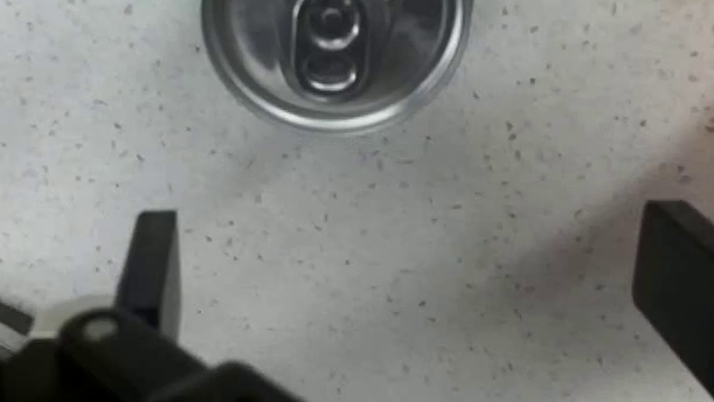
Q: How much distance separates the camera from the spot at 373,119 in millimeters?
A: Somewhere near 175 mm.
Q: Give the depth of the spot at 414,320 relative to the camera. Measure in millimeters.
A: 327 mm from the camera.
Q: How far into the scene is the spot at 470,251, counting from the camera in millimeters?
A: 312 mm from the camera.
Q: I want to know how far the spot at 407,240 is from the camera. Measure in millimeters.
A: 310 mm or so.
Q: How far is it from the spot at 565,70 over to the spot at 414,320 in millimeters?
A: It comes to 108 mm.
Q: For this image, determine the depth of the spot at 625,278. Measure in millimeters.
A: Roughly 316 mm.
